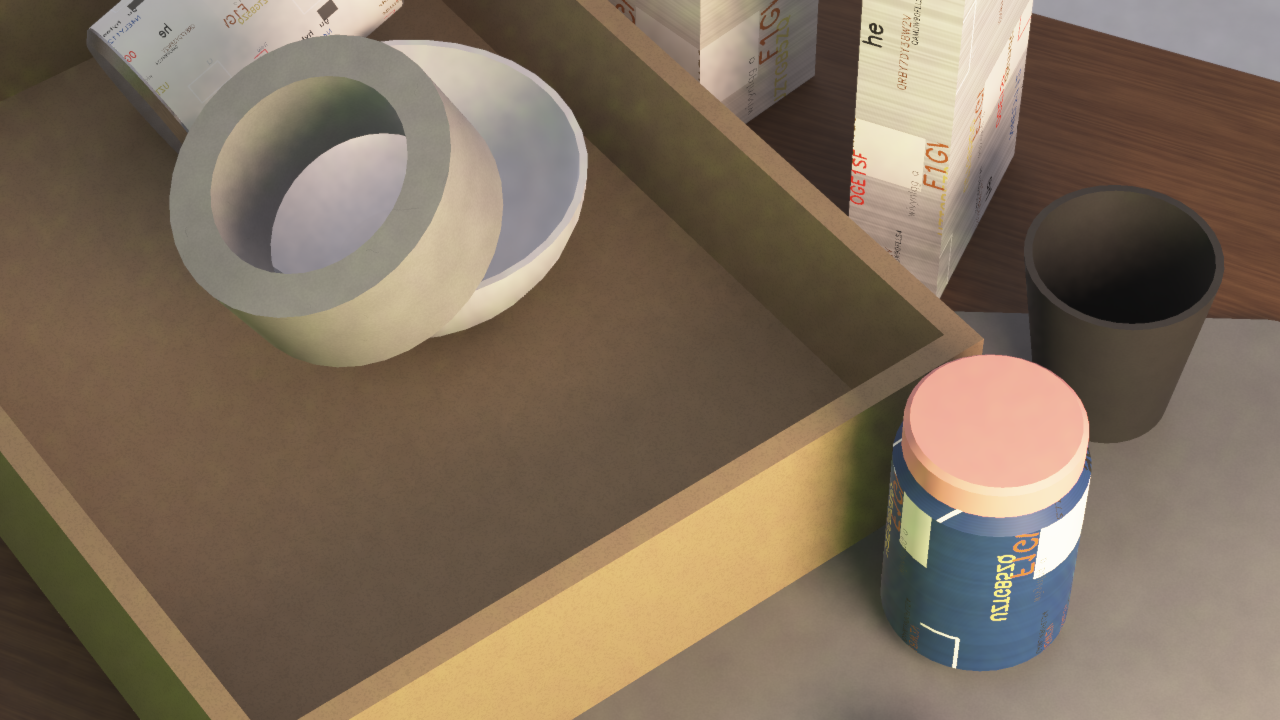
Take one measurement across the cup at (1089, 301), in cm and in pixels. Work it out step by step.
Real size ~ 6.5 cm
Endpoints: (1025, 273), (1192, 346)
Size in the image = sqrt((1192 - 1025)**2 + (346 - 273)**2) = 182 px
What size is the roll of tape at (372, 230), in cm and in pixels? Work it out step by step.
Real size ~ 11.8 cm
Endpoints: (216, 94), (460, 307)
Size in the image = sqrt((460 - 216)**2 + (307 - 94)**2) = 324 px
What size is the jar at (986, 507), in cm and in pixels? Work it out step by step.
Real size ~ 11.4 cm
Endpoints: (972, 670), (1001, 355)
Size in the image = sqrt((1001 - 972)**2 + (670 - 355)**2) = 316 px
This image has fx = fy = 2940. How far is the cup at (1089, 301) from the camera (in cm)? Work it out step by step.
Depth = focal length * real size / size in the image = 2940 * 6.5 / 182 = 105.0 cm
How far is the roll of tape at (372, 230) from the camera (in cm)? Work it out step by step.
Depth = focal length * real size / size in the image = 2940 * 11.8 / 324 = 107.1 cm
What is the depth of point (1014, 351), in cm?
112.6
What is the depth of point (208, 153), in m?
1.047
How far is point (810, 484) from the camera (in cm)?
101.8
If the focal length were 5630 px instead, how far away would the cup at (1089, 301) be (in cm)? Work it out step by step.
Depth = focal length * real size / size in the image = 5630 * 6.5 / 182 = 201.1 cm
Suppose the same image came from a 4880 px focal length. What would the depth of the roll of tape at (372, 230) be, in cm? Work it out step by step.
Depth = focal length * real size / size in the image = 4880 * 11.8 / 324 = 177.7 cm
